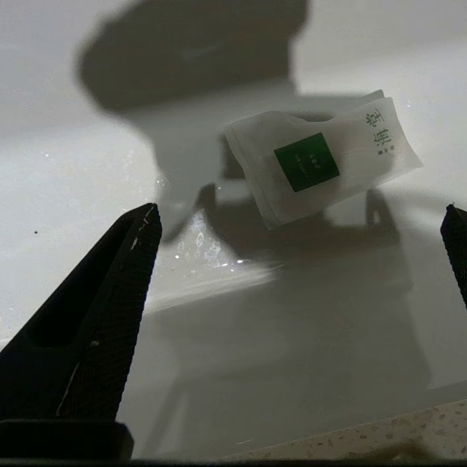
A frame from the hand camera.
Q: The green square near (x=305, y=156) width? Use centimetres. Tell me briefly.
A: 2.7 centimeters wide.
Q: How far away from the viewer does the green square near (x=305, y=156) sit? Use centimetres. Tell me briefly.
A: 22.9 centimeters, roughly.
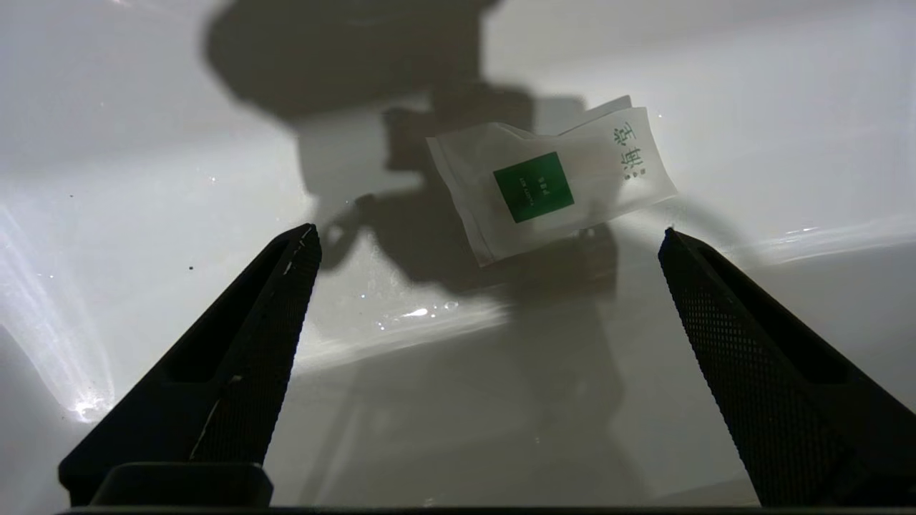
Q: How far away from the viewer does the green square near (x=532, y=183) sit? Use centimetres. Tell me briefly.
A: 20.1 centimeters, roughly.
